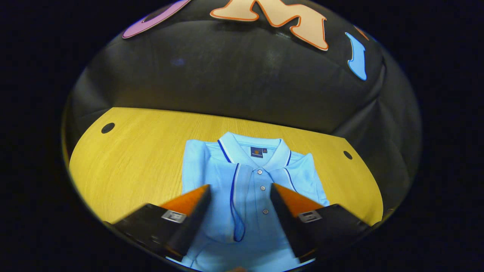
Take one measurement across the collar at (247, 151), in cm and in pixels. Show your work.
Real size ≈ 14.7 cm
Endpoints: (220, 148), (290, 157)
Size in pixels = √((290 - 220)² + (157 - 148)²) = 71 px
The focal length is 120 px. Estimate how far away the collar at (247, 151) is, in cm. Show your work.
Distance = focal length · real size / size in pixels = 120 · 14.7 / 71 = 24.8 cm
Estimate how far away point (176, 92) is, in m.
0.268
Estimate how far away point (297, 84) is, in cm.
27.2
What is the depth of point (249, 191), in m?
0.168
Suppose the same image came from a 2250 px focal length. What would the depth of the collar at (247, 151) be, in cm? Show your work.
Distance = focal length · real size / size in pixels = 2250 · 14.7 / 71 = 465.8 cm
